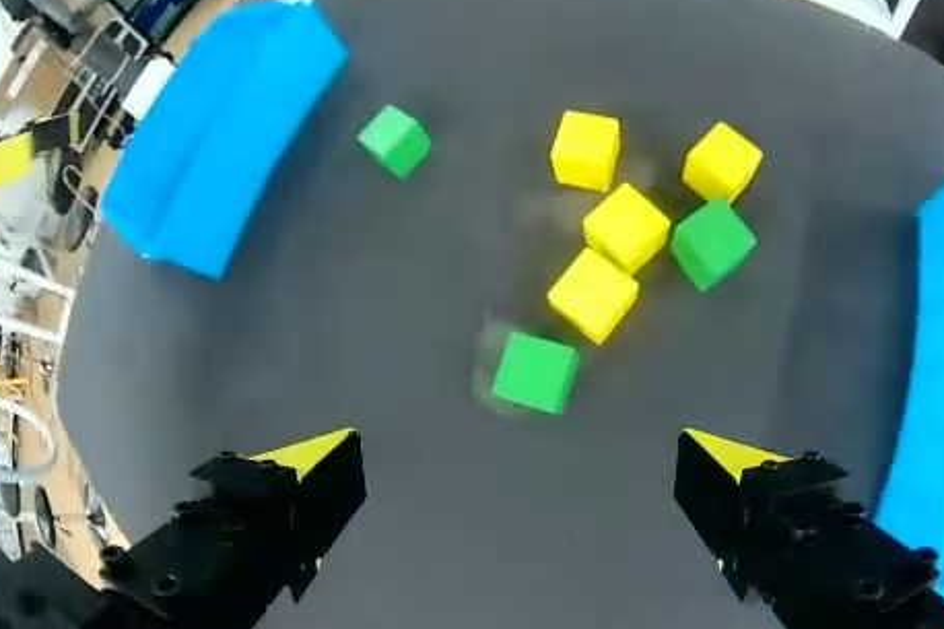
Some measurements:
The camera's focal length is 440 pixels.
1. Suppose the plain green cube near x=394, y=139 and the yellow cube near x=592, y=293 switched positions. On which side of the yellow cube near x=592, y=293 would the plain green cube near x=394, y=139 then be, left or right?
right
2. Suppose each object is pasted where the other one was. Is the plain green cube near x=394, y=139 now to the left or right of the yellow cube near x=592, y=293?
right
